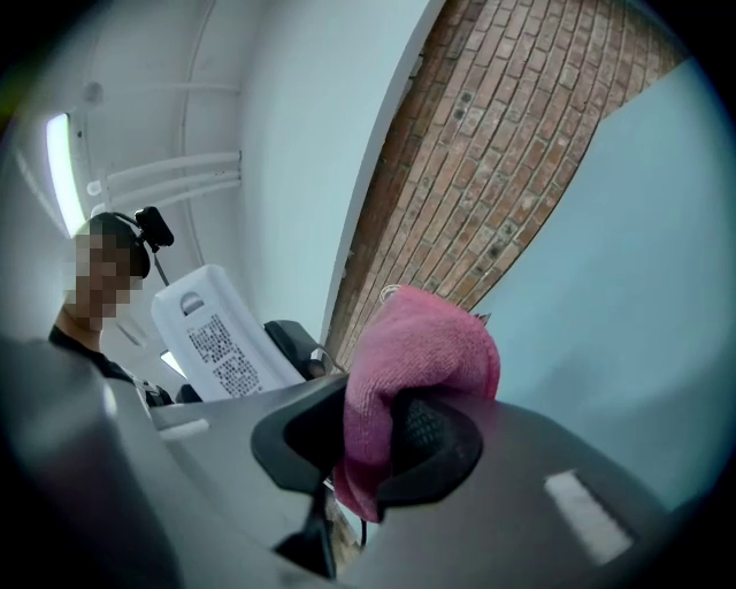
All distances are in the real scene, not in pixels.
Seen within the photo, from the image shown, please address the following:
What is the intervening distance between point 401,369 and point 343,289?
3.542ft

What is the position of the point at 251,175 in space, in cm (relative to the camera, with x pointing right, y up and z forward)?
(-96.7, 90.9, 106.9)

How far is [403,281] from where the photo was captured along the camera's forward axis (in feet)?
2.760

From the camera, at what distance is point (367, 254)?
2.963ft

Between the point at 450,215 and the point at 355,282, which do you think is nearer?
the point at 450,215

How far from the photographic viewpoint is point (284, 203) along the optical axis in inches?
36.90

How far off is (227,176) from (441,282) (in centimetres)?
189.2

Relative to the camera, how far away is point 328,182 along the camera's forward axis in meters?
0.691

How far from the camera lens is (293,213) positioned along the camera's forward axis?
3.023ft

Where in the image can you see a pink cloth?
(422,352)

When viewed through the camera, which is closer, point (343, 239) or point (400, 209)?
point (400, 209)

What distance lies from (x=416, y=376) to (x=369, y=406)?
0.030 metres

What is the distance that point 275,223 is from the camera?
3.573 feet

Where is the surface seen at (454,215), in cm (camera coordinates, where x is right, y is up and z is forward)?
(30.7, 27.4, 58.2)

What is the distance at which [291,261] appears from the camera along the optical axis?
45.03 inches

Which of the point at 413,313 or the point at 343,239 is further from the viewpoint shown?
the point at 343,239

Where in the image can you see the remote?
(212, 335)

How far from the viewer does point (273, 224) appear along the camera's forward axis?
111.3 centimetres

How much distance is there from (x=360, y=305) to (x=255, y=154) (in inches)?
53.42
